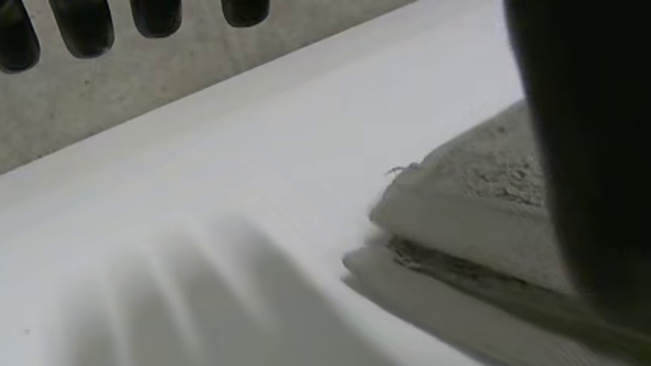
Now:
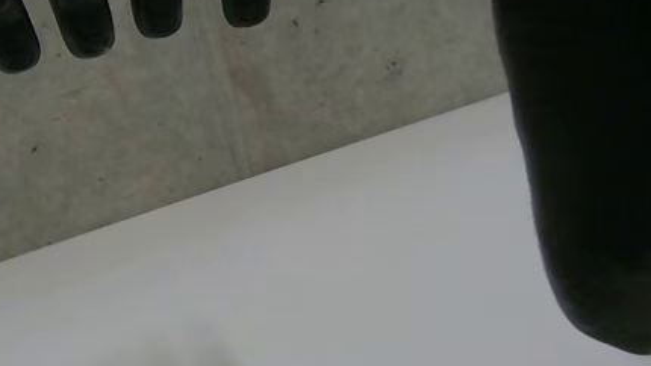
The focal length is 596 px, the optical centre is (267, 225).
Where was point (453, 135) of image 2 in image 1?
[464, 4]
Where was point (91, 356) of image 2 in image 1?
[89, 239]
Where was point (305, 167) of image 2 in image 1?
[305, 53]
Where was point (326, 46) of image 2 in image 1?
out of view
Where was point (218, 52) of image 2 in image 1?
out of view
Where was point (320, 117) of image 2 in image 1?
out of view
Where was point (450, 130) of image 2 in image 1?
[460, 1]
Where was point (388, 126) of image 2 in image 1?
[392, 5]
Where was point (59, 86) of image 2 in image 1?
out of view
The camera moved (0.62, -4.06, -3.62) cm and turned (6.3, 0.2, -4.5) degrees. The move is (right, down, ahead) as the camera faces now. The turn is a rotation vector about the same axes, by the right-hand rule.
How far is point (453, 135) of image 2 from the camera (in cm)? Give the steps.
In image 1: (464, 4)
Lens distortion: small
Corrected for the turn = (464, 4) rotated by (-6.3, -0.2, 4.5) degrees = (469, 91)
Shift in y = 91 - 135 = -44 px
Pixels from centre = 91 - 225 = -134 px
Depth = (focal length * move down - pixels from centre * move ahead) / shift = (596 * (-4.06) - (-134) * (-3.62)) / (-44) = (-2419.76 - 485.08) / (-44) = -2904.84 / (-44) = 66.0 cm
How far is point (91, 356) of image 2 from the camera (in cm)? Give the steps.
In image 1: (89, 239)
Lens distortion: small
Corrected for the turn = (89, 239) rotated by (-6.3, -0.2, 4.5) degrees = (82, 291)
Shift in y = 291 - 356 = -65 px
Pixels from centre = 291 - 225 = 66 px
Depth = (focal length * move down - pixels from centre * move ahead) / shift = (596 * (-4.06) - 66 * (-3.62)) / (-65) = (-2419.76 - (-238.92)) / (-65) = -2180.84 / (-65) = 33.6 cm
